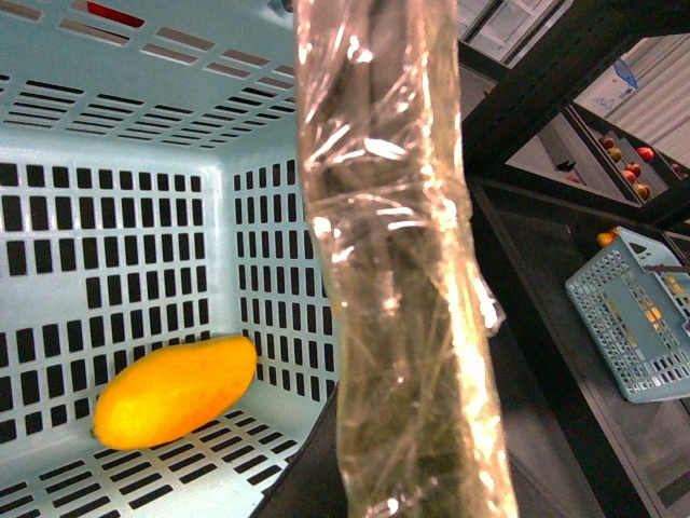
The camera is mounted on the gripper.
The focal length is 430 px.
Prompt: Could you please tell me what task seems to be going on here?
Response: Handling produce with plastic baskets

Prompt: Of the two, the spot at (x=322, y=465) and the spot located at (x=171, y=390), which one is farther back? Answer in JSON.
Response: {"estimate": "spot located at (x=171, y=390)"}

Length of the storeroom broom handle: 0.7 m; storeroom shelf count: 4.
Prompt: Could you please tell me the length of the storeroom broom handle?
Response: The storeroom broom handle is 0.7 m long.

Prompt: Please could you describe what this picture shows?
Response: A shiny, plastic-wrapped gripper part is in front of a pale blue-green slatted basket with a yellow-orange fruit-like item inside, with another basket and some red and yellow round items in the background.

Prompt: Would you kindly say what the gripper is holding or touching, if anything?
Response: The gripper does not appear to be holding anything that can be seen clearly.

